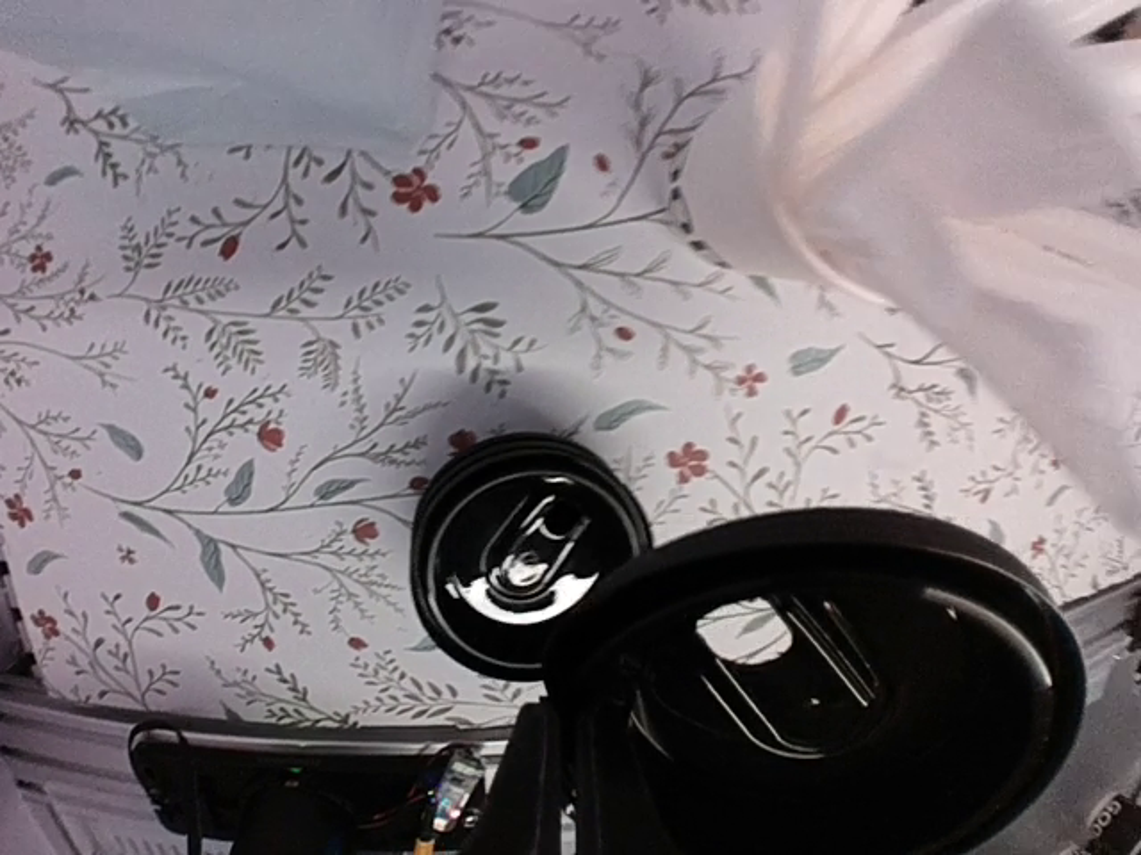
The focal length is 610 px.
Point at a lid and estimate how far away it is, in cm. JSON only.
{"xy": [525, 521], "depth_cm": 21.8}
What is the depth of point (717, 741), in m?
0.098
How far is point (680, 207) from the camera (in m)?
0.243
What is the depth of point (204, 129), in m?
0.202
